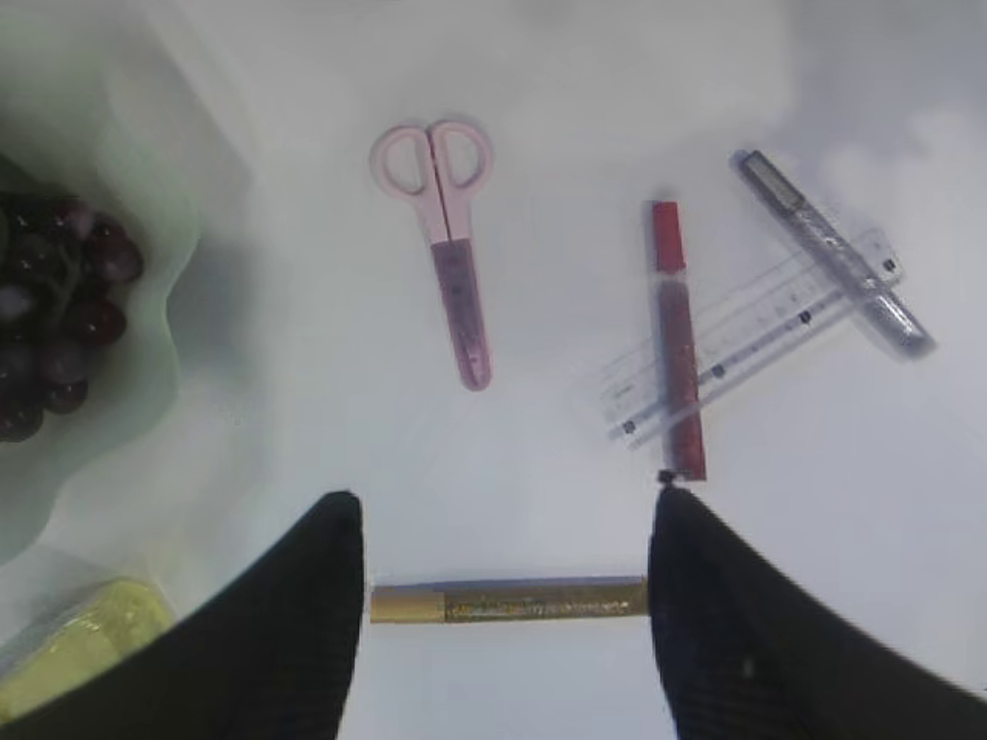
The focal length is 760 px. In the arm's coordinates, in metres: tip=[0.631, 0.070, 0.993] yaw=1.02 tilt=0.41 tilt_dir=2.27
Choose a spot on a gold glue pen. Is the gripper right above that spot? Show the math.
Gold glue pen: pixel (464, 602)
Where the gripper would land: (434, 423)
Offset right in the image ≈ 0.013 m
Offset up in the image ≈ -0.077 m
Image right, in the arm's axes = (cos(yaw), sin(yaw)) = (cos(1.02), sin(1.02)) = (0.523, 0.852)
Image up, in the arm's axes = (-sin(yaw), cos(yaw)) = (-0.852, 0.523)
Move = offset right × image right + offset up × image up = 0.013 × (0.523, 0.852) + (-0.077) × (-0.852, 0.523) = (0.072, -0.029) m
New position = tip + move = (0.631, 0.070) + (0.072, -0.029) = (0.703, 0.041) m
Length of the move = √(0.072² + (-0.029)²) = 0.078 m
Lined up (within 0.02 m)? 0.078 ≥ 0.02, so no
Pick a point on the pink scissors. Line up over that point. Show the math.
Pink scissors: pixel (440, 201)
Where the gripper would land: (434, 423)
Offset right in the image ≈ 0.001 m
Offset up in the image ≈ 0.102 m
Image right, in the arm's axes = (cos(yaw), sin(yaw)) = (cos(1.02), sin(1.02)) = (0.523, 0.852)
Image up, in the arm's axes = (-sin(yaw), cos(yaw)) = (-0.852, 0.523)
Move = offset right × image right + offset up × image up = 0.001 × (0.523, 0.852) + 0.102 × (-0.852, 0.523) = (-0.086, 0.054) m
New position = tip + move = (0.631, 0.070) + (-0.086, 0.054) = (0.545, 0.124) m
Length of the move = √((-0.086)² + 0.054²) = 0.102 m
Lined up before the move (within 0.02 m)? 0.102 ≥ 0.02, so no
